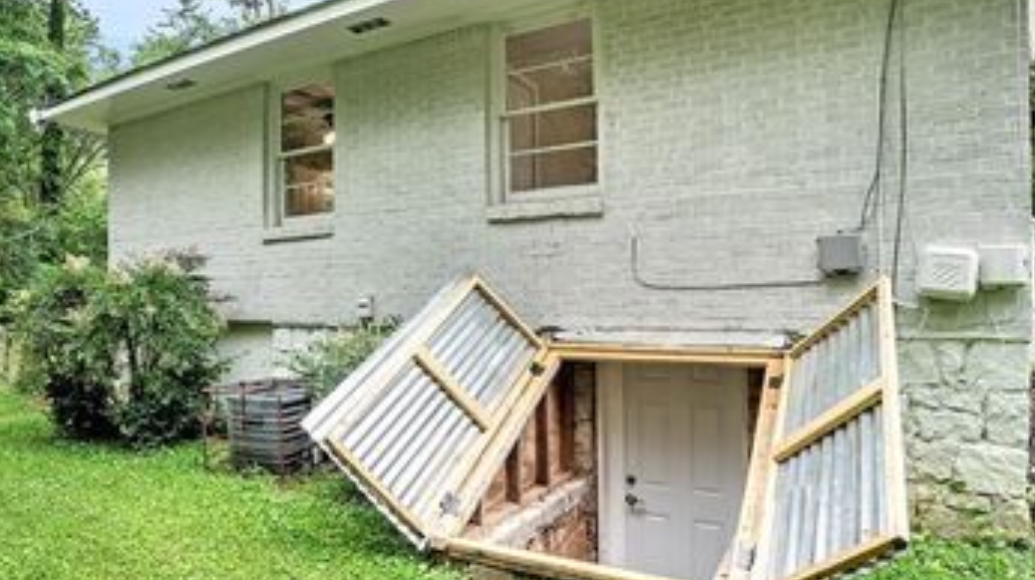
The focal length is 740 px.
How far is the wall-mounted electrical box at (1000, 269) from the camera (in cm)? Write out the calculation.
Opposite edges: (978, 266), (1030, 266)
Real span: about 30.4 cm
Span in the image = 1030 - 978 = 52 px
Distance = focal length * real span / span in the image = 740 * 30.4 / 52 = 432.6 cm
